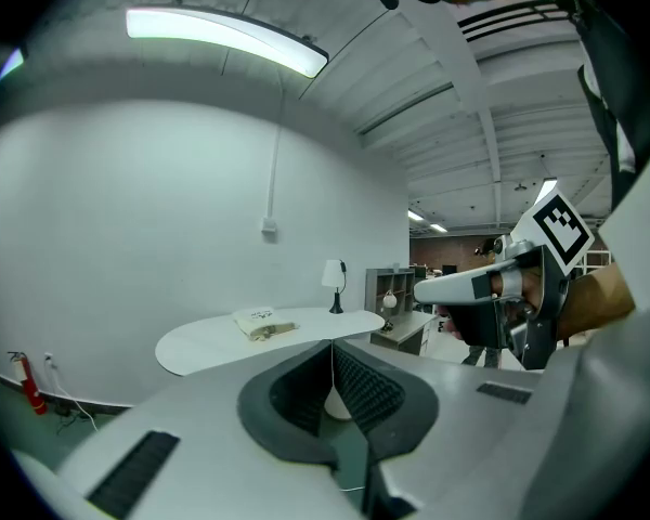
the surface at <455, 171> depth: 201 cm
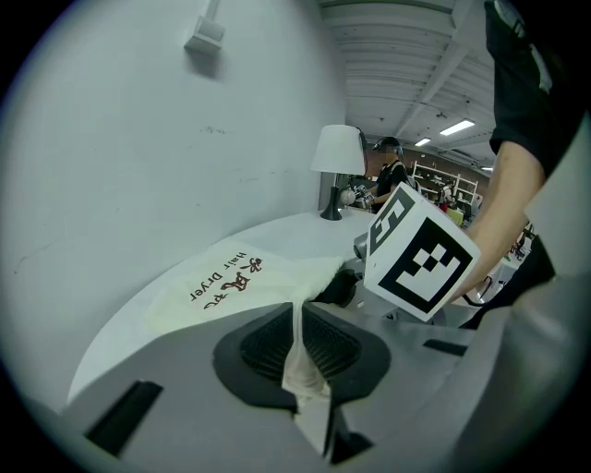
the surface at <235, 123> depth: 32 cm
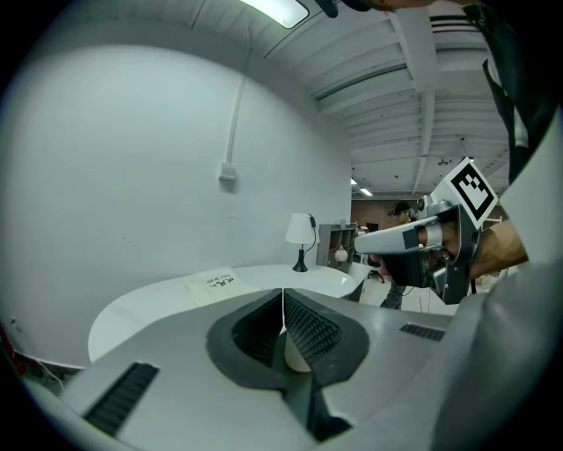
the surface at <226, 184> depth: 71 cm
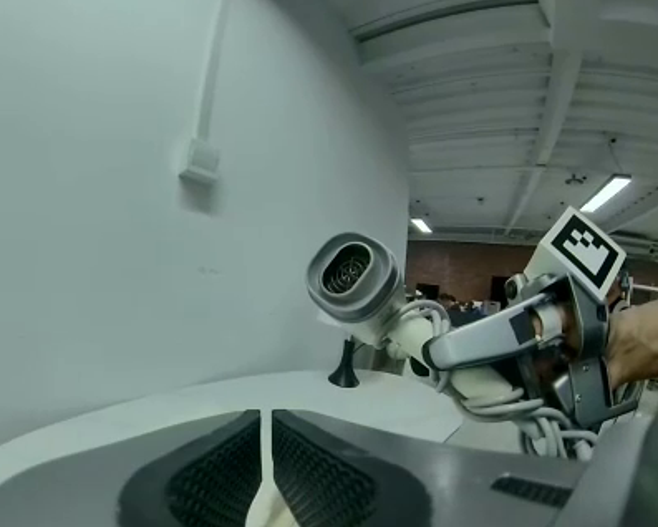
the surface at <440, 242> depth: 534 cm
